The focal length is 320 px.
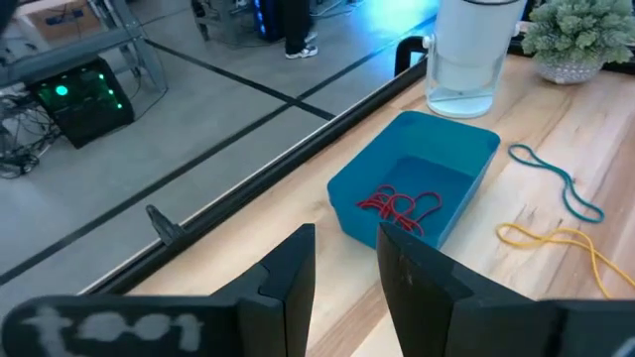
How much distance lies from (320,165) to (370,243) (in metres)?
0.16

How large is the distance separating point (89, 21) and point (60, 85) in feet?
5.61

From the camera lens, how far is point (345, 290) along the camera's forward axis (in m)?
0.33

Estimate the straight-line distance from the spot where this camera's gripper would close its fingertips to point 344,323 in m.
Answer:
0.22

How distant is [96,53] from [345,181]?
107.48 inches

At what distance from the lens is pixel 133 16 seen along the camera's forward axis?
8.488ft

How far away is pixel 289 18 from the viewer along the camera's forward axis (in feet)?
10.31

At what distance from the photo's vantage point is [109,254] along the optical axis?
1.53 meters

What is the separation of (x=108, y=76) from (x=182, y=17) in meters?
2.57

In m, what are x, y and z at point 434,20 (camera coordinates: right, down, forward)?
(1.160, -1.638, 3.233)

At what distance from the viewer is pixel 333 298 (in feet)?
1.05

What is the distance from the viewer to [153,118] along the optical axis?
8.108 feet

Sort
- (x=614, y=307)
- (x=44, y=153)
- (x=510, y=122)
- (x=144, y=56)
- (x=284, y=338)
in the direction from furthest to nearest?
1. (x=144, y=56)
2. (x=44, y=153)
3. (x=510, y=122)
4. (x=284, y=338)
5. (x=614, y=307)

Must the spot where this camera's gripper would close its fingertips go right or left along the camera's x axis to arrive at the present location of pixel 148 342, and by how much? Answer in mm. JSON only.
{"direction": "left", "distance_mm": 30}

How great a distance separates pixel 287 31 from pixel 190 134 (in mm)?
1636

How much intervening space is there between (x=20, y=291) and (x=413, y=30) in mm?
3423

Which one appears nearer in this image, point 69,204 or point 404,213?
point 404,213

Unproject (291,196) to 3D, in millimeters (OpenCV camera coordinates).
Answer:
(-38, 20, 434)

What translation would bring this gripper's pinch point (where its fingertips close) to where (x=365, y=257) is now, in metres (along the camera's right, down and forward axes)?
(0.040, 0.063, 0.241)

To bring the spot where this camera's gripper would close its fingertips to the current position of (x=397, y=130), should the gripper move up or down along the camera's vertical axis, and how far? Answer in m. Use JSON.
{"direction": "up", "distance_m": 0.088}

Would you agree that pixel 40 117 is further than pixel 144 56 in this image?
No

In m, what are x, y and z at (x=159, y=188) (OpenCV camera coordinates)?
(-0.919, 0.041, 1.834)

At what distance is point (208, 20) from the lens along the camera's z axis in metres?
3.51

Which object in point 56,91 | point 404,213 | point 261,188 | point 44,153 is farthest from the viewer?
point 44,153

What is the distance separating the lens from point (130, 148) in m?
2.20

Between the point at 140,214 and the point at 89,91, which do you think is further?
the point at 89,91

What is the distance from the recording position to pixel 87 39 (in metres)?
2.29
